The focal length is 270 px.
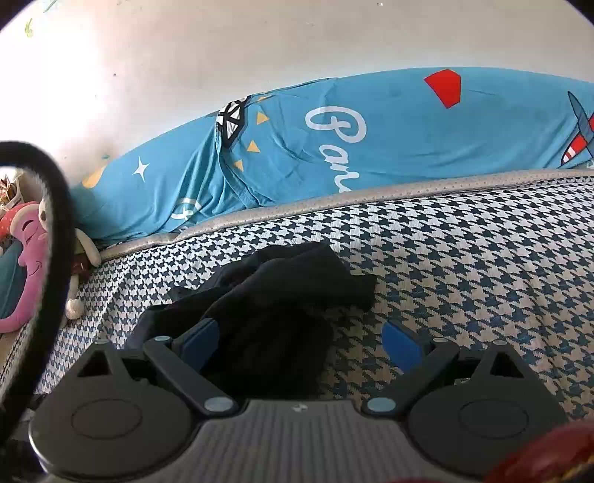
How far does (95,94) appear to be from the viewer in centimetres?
40.4

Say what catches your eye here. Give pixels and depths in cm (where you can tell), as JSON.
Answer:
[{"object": "white wall", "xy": [223, 56], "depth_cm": 36.5}, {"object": "black cable", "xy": [52, 260]}]

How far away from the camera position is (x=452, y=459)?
1.39 inches

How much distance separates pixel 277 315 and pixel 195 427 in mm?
153

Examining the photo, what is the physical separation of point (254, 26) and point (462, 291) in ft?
1.56

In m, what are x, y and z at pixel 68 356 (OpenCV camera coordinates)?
(-0.372, 0.164, 0.315)

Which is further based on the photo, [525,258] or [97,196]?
[97,196]

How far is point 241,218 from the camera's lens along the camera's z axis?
0.42m

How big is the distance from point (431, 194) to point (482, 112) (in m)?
0.15

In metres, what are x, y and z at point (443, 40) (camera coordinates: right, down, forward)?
(0.236, -0.346, 0.292)

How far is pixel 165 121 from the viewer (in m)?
0.45

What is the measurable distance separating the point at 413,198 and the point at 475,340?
0.22 meters

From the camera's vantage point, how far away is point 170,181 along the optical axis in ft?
1.41

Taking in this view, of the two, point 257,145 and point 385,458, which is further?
point 257,145

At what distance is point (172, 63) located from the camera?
37.2 centimetres

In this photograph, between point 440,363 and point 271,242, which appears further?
point 271,242

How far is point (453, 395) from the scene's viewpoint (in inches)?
2.12

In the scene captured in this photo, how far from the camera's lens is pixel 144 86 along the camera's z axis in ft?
1.31
